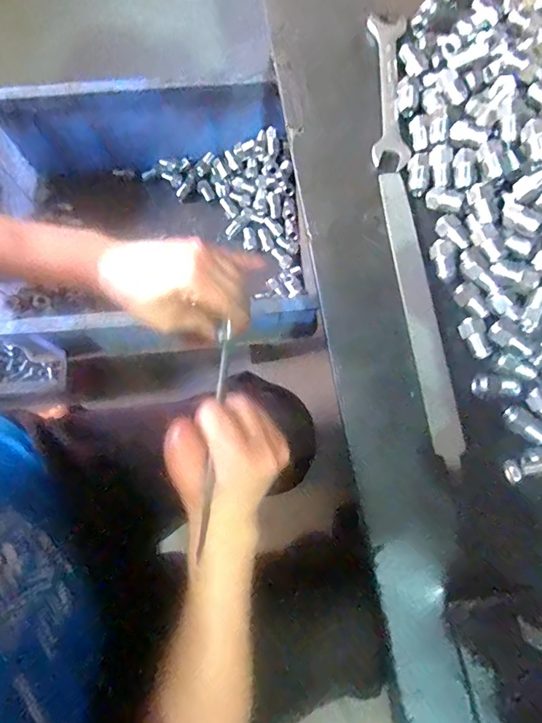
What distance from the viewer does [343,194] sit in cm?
39.6

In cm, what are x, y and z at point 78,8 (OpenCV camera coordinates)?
(-64.6, -118.4, 146.3)

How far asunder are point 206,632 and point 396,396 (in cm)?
22.8

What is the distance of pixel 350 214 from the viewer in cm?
39.0

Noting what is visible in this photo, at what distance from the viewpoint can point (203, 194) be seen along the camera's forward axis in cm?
63.0

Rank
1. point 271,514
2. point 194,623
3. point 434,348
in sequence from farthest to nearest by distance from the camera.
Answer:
point 271,514, point 434,348, point 194,623

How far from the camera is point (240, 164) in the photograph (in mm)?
615

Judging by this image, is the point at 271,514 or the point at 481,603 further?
the point at 271,514

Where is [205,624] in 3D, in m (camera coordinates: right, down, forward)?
(-0.048, 0.192, 0.318)

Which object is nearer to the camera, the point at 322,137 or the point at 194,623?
the point at 194,623

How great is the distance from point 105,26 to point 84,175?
126.1 centimetres

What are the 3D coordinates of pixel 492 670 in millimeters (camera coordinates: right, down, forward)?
(151, 212, 299)

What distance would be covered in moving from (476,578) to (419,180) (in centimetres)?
32.5

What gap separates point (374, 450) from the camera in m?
0.348

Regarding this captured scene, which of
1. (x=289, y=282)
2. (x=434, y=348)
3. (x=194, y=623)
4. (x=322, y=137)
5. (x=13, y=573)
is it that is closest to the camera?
(x=13, y=573)

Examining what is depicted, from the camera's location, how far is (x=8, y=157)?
1.851 ft

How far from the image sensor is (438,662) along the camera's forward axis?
31.2cm

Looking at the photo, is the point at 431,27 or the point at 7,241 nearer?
the point at 7,241

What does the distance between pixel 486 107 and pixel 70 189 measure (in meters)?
0.553

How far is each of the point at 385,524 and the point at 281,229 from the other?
421mm

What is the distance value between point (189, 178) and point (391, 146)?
12.87 inches

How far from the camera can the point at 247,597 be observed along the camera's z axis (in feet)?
1.081

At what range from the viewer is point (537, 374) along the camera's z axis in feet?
1.128
